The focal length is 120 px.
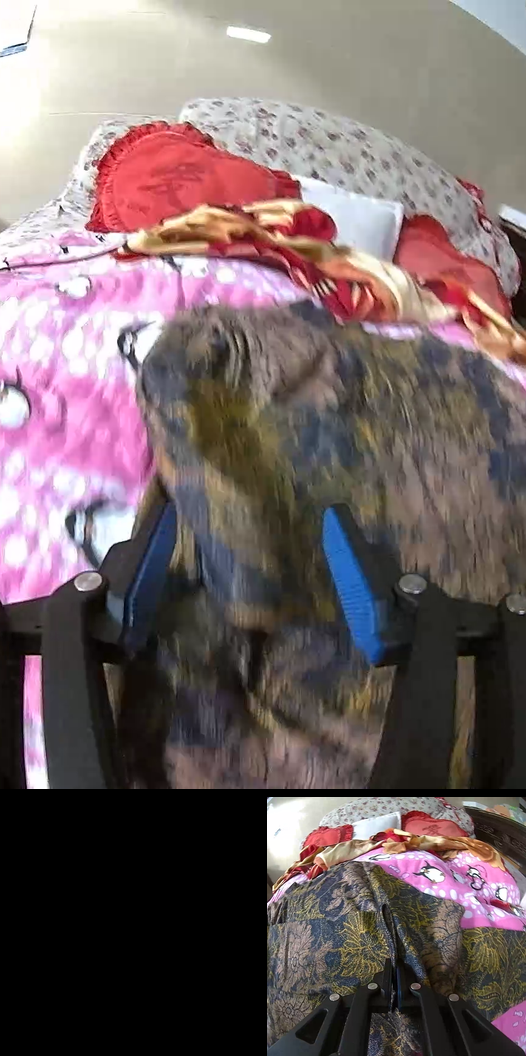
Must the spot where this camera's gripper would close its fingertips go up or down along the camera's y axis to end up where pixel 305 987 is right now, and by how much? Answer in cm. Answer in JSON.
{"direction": "down", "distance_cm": 4.2}

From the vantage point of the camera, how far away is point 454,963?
0.10 metres

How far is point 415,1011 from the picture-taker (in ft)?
0.20

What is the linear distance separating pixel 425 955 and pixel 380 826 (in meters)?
0.72

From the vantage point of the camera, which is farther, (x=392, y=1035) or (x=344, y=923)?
(x=344, y=923)

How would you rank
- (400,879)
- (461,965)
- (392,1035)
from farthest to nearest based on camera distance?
(400,879)
(461,965)
(392,1035)

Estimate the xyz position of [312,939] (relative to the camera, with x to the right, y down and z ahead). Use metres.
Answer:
(-0.125, 0.019, 0.149)

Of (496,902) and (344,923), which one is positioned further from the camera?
(496,902)

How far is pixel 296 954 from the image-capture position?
0.15 m

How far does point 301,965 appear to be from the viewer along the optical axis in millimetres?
137

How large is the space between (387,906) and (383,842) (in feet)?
0.89

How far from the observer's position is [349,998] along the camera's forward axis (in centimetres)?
6.6

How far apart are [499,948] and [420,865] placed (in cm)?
18.5

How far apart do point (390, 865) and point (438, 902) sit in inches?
4.82

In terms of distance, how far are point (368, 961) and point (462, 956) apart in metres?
0.10

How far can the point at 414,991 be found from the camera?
69mm

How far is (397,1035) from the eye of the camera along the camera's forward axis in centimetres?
8.8

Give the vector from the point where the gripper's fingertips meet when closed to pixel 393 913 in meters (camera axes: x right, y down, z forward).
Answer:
(-0.003, -0.055, 0.002)

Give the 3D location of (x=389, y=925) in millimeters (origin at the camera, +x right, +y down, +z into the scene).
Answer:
(-7, -1, 125)

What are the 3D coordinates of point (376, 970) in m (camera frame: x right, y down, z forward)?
(-0.020, 0.046, 0.120)

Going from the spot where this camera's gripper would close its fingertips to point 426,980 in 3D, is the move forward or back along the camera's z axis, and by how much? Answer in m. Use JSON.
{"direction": "back", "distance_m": 0.040}

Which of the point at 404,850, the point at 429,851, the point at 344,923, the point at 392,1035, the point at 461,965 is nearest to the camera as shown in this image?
the point at 392,1035

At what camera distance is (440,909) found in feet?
0.44

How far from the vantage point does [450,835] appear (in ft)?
1.59

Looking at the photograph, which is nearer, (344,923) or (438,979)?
(438,979)

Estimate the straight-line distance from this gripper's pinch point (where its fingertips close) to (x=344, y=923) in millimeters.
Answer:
81

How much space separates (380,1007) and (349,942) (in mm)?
94
